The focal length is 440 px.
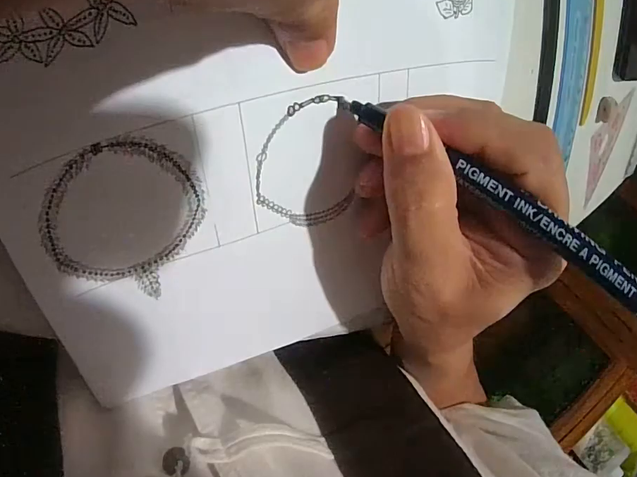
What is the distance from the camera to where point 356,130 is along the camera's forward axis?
160mm

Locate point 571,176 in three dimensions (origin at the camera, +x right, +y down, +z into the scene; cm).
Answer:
(19.7, -4.5, 29.0)

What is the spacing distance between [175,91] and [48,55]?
41 millimetres

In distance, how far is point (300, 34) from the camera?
0.404ft

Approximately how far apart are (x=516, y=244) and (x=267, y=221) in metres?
0.096

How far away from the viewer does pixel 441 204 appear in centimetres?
13.7

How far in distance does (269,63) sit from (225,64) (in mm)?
15

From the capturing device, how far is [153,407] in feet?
0.647

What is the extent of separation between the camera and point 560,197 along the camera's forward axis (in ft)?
0.420

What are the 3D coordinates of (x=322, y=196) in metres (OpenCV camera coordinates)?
(0.002, -0.017, 0.177)

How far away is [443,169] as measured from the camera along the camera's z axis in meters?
0.134

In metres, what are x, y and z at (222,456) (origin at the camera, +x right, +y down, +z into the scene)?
(-0.040, 0.099, 0.175)

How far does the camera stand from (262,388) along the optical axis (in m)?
0.225

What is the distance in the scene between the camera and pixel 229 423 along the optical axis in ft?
0.644

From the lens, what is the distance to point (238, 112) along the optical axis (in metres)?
0.139
